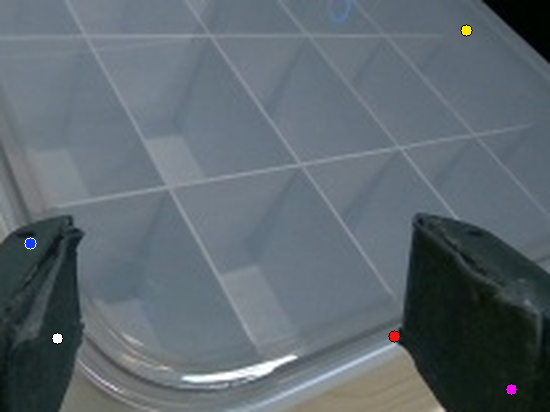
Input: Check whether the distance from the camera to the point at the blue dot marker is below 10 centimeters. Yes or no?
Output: Yes
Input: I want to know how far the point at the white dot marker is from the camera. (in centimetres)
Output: 8.3
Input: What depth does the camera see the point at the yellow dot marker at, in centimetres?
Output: 34.4
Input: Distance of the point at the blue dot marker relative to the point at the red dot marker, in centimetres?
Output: 11.3
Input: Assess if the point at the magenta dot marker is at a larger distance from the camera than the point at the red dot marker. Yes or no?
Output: No
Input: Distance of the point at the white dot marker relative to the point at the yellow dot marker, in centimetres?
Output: 32.0
